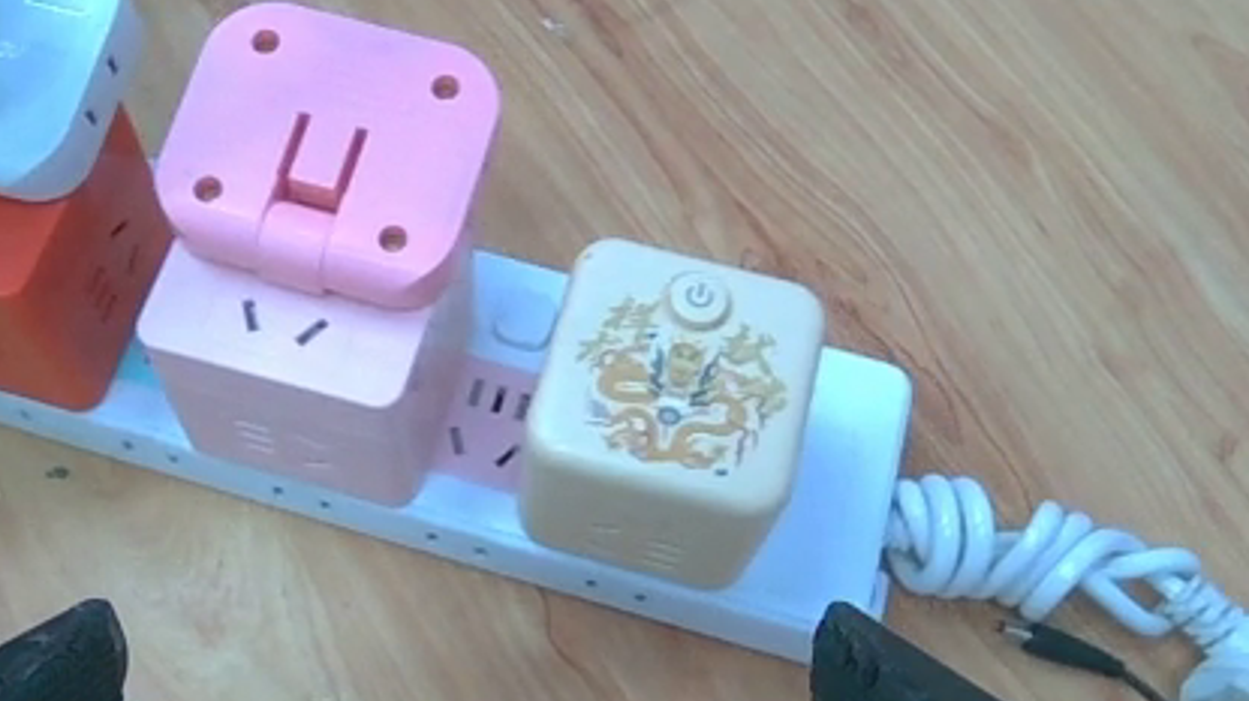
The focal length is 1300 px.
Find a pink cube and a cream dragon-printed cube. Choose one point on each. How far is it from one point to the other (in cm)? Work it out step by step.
Pink cube: at (305, 341), depth ≈ 25.5 cm
Cream dragon-printed cube: at (666, 416), depth ≈ 24.3 cm
Gap across the image ≈ 7.1 cm
Depth gap = 25.5 - 24.3 = 1.2 cm
Distance = √(gap across the image² + depth gap²) = √(7.1² + 1.2²) = 7.2 cm
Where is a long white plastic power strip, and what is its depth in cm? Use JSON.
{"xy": [856, 446], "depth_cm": 31.9}
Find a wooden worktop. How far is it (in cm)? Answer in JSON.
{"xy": [1208, 115], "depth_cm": 40.9}
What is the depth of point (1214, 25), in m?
0.422
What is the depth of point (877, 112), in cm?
40.6
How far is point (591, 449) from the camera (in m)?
0.243
